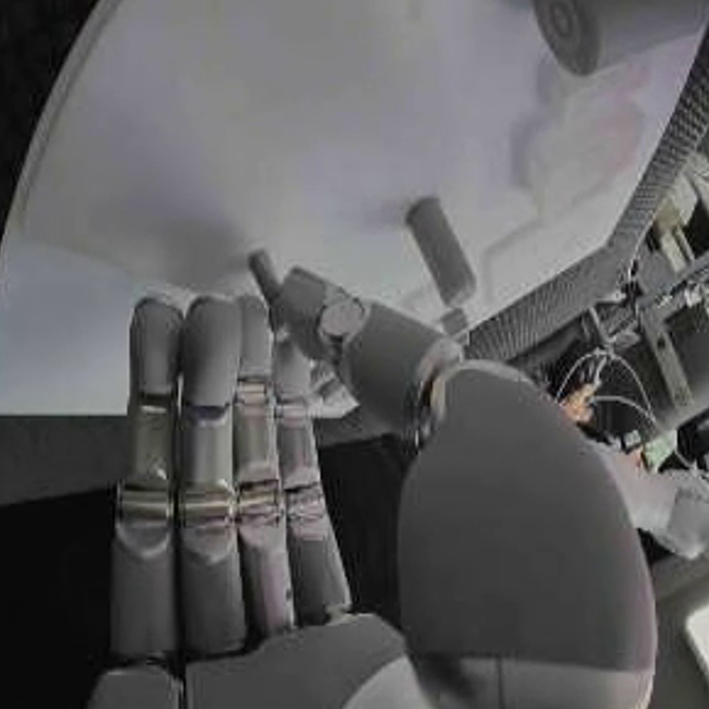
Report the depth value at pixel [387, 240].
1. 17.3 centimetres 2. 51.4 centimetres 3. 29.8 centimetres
1
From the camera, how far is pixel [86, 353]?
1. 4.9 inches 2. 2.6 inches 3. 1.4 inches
1
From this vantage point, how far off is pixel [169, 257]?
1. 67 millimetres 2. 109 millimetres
2
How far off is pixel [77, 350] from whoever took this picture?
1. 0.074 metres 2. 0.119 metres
2
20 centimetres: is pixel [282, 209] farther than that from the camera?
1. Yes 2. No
2
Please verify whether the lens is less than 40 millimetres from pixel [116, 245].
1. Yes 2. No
2
